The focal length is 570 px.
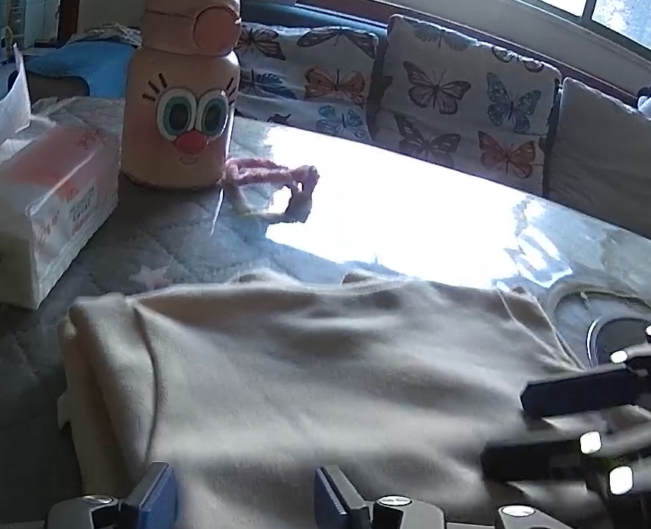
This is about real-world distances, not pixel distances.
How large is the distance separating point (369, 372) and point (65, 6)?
6.905 feet

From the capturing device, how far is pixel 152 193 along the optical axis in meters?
0.394

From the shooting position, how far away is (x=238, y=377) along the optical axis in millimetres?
221

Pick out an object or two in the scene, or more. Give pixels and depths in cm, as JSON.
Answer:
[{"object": "pink cartoon-face bottle", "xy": [185, 95], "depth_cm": 36.4}, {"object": "butterfly-pattern sofa", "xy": [461, 103], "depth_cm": 176.2}, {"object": "white tissue pack", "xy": [14, 217], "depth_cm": 22.8}, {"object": "cream garment", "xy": [301, 384], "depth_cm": 22.9}, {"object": "round lid", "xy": [613, 331], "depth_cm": 41.1}, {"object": "pink strap", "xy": [278, 186], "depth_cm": 44.9}]

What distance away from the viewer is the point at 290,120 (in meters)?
1.589

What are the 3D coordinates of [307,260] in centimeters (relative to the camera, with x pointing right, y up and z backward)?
(-1.1, 0.2, -36.3)

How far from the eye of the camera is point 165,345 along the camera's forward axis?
0.217 metres

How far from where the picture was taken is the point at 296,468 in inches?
7.21

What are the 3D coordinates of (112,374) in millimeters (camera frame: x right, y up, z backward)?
(-77, -39, -193)

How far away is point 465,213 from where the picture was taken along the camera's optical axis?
520 millimetres

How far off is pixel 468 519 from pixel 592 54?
2.899m

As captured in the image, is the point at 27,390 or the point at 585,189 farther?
the point at 585,189

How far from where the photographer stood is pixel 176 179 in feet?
1.296

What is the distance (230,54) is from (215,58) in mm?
21

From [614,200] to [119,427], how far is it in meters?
2.018

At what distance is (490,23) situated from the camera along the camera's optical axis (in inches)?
96.18

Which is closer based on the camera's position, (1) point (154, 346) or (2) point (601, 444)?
(2) point (601, 444)

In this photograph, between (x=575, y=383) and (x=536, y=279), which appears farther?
(x=536, y=279)
